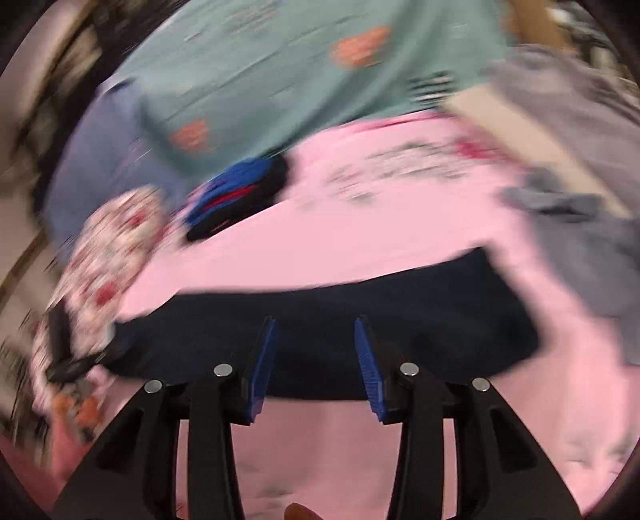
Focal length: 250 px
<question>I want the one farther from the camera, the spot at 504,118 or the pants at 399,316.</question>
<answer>the spot at 504,118</answer>
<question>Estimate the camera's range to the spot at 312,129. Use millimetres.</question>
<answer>654 mm</answer>
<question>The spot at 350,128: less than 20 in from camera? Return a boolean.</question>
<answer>false</answer>
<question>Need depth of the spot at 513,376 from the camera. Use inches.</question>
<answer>4.8 in</answer>
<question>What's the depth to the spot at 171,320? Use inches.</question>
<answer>13.7 in</answer>
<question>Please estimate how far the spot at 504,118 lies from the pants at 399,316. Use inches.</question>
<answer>17.1 in</answer>
